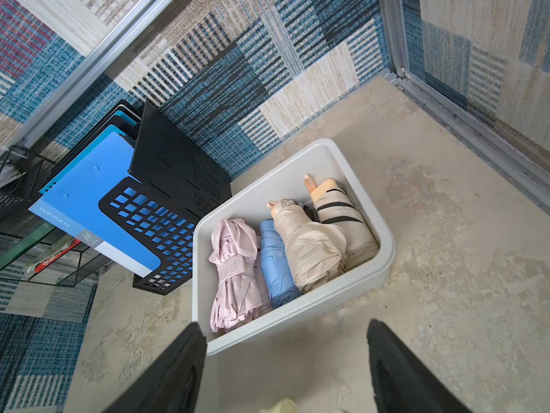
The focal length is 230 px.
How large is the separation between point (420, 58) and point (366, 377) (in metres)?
0.61

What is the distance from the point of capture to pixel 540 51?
0.27m

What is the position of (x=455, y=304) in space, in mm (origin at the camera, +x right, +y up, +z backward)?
(246, -123, -304)

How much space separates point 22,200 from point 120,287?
38.6cm

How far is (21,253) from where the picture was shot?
1.884 ft

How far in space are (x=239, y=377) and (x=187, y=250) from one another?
10.21 inches

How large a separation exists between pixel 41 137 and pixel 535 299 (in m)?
0.93

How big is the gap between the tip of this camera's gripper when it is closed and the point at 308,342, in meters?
0.34

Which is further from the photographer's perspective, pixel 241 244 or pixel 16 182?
pixel 16 182

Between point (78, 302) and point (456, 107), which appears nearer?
point (456, 107)

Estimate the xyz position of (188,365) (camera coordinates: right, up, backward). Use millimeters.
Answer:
(-30, -52, -84)

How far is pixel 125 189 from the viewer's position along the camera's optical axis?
0.39 meters

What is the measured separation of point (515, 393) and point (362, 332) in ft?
0.55

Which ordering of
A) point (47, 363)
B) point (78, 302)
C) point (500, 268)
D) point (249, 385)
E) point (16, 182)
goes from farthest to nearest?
point (78, 302) > point (47, 363) > point (16, 182) > point (249, 385) > point (500, 268)

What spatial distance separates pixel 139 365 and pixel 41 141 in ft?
1.76

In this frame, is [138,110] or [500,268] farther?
[138,110]

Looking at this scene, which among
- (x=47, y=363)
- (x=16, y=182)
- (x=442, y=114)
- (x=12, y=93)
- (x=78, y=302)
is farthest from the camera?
(x=78, y=302)

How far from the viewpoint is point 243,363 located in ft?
1.41

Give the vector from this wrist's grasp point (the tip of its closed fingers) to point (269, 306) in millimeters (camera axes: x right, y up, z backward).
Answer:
(-12, -94, -265)

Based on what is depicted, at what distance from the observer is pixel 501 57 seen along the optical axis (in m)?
0.32

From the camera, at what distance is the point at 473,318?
289mm

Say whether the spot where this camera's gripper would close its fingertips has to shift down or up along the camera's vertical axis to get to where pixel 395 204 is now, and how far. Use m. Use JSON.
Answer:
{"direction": "up", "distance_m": 0.053}

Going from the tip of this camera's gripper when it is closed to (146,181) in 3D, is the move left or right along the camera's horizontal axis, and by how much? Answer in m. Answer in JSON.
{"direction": "left", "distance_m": 0.218}

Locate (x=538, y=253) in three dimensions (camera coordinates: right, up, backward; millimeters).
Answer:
(339, -56, -281)

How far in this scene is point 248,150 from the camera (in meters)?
0.69

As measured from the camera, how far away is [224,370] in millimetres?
444

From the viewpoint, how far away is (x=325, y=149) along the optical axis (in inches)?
14.48
